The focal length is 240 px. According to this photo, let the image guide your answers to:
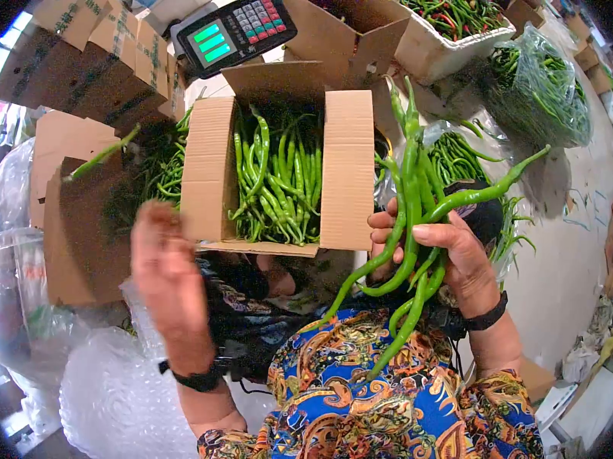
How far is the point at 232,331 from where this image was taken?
0.33 meters

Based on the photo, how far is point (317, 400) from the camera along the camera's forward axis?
236mm

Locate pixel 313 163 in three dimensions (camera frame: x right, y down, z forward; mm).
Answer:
(14, -126, 438)

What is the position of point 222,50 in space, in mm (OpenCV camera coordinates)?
(-180, -390, 375)

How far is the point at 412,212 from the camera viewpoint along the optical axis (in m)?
0.21

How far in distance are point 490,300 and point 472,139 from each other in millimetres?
637

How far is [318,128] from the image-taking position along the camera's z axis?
0.42 metres

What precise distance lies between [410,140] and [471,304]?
214 millimetres

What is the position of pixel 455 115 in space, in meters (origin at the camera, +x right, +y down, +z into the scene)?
(0.522, -0.403, 0.633)

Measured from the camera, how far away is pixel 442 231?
0.655 feet

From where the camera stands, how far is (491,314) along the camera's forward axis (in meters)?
0.23

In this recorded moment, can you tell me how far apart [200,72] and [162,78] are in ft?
0.85

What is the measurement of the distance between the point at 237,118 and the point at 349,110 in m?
0.21

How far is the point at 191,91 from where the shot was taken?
70.7cm

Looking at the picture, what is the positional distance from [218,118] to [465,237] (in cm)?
44.3

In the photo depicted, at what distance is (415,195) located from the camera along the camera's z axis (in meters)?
0.21

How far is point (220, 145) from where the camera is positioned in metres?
0.40
